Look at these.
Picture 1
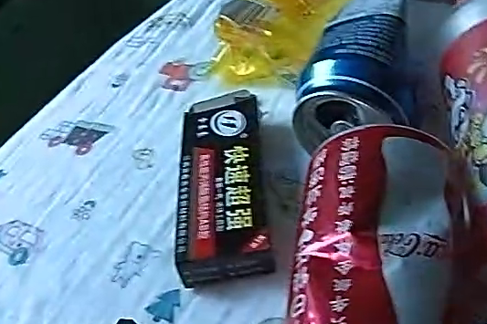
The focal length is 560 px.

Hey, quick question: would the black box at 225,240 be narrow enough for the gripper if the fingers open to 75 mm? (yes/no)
Yes
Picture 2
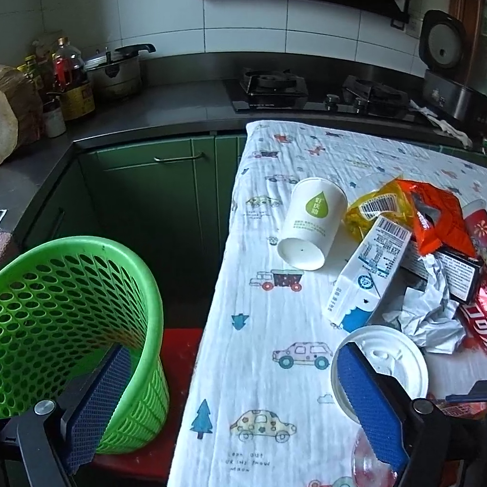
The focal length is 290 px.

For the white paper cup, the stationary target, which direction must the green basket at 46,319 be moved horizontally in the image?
right
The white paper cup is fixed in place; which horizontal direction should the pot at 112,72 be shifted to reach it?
right
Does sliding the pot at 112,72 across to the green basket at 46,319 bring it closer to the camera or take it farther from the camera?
closer
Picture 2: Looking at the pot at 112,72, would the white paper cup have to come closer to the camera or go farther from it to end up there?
farther
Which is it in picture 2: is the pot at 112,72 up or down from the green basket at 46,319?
up
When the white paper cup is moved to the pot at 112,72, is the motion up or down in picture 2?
up
